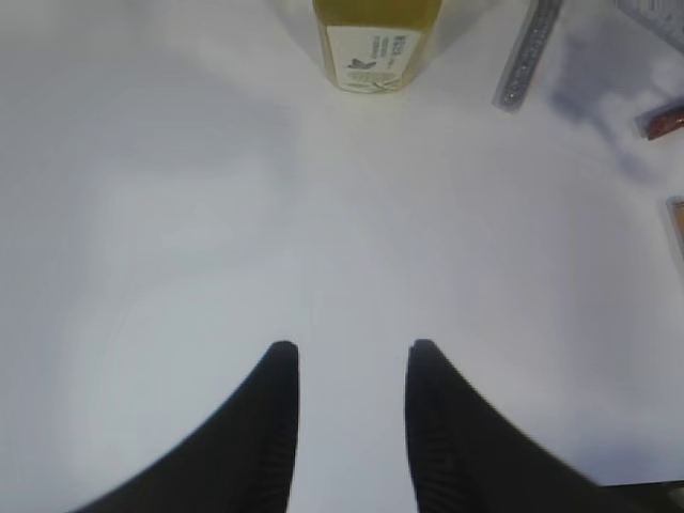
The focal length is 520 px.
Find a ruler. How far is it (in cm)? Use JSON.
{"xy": [528, 50], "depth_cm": 35.3}
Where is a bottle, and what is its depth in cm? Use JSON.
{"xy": [374, 40], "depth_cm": 25.1}
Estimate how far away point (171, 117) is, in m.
0.364
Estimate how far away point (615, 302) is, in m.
0.362
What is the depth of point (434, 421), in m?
0.089
